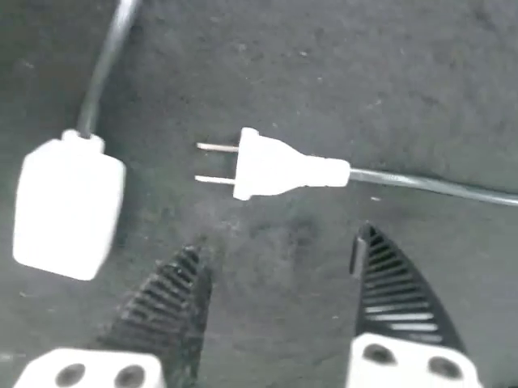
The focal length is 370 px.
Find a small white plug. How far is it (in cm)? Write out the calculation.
Position in the image: (270, 169)
Edge pixels: (261, 195), (280, 140)
Size in pixels = √((280 − 261)² + (195 − 140)²) = 58 px
True size ≈ 2.2 cm
Depth = focal length × true size ÷ size in pixels = 370 × 2.2 ÷ 58 = 14.0 cm
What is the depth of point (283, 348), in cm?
18.8
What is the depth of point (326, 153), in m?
0.137
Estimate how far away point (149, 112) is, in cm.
13.2
